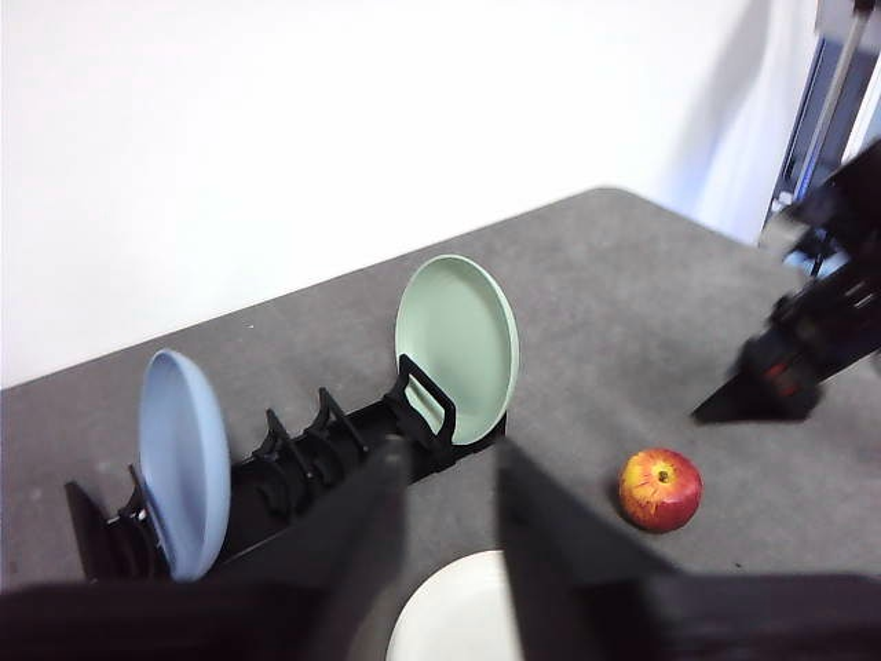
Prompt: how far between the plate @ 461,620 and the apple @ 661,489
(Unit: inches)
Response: 8.2

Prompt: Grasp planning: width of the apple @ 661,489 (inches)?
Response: 2.9

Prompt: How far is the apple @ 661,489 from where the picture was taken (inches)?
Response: 22.1

